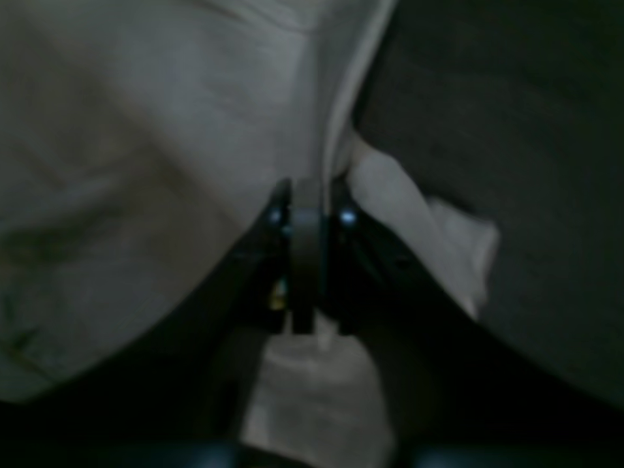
[request] Which is further off, the spot at <17, 333> or the spot at <200, 66>?
A) the spot at <200, 66>
B) the spot at <17, 333>
[reply] B)
[request] For this photo, is the spot at <240, 107> or the spot at <4, 239> closer to the camera?
A) the spot at <240, 107>
B) the spot at <4, 239>
[reply] A)
[request] How distant is the spot at <240, 107> from the spot at <200, 66>?
A) 23 mm
B) 8 mm
C) 13 mm
[reply] A)
[request] Can you tell if the spot at <412, 86> is more than 360 mm away from the camera?
A) Yes
B) No
[reply] B)
[request] From the viewpoint of this shot, is the spot at <441, 252> under 100 mm away?
A) Yes
B) No
[reply] B)
[request] How far away does the spot at <237, 181> sit from the point where this was shot?
A) 26 mm
B) 83 mm
C) 46 mm
D) 150 mm
[reply] D)
[request] I'm wondering how far the spot at <237, 181> is from the spot at <17, 333>.
A) 1064 mm
B) 290 mm
C) 152 mm
D) 556 mm
[reply] C)
